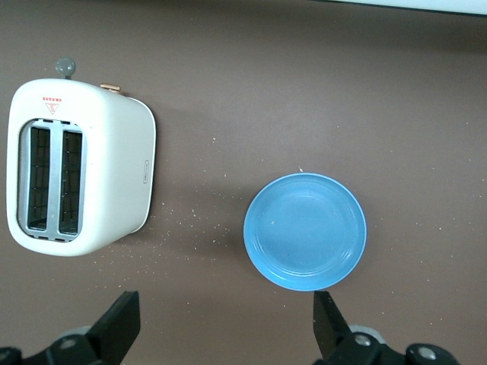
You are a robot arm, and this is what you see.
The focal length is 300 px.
> What move in the plane at right angles to the fingers makes the tool tip face the white toaster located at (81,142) head-on?
left by 20 centimeters and up by 10 centimeters
> Depth of the blue plate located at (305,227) from the viewer?
50 centimeters
> Relative to where the hand is now, is the blue plate left or right?
right
> How far in the gripper's pointing direction does the white toaster lie beyond the fingertips?
22 centimeters
